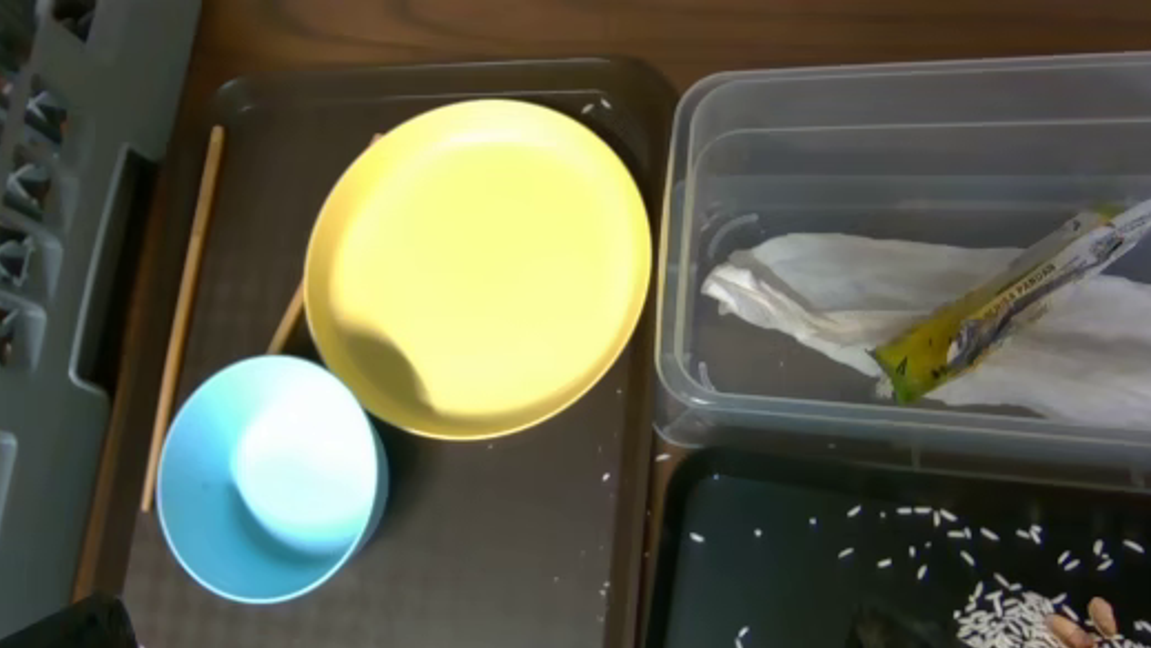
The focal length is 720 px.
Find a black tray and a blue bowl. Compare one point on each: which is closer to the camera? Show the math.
Black tray: pixel (768, 584), depth: about 33.0 cm
Blue bowl: pixel (271, 484), depth: about 39.7 cm
Compare the depths: 33.0 < 39.7
Answer: black tray
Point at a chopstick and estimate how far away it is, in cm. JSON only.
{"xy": [216, 134], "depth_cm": 44.9}
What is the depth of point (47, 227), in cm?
39.1
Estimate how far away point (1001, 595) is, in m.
0.307
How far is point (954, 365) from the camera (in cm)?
29.3
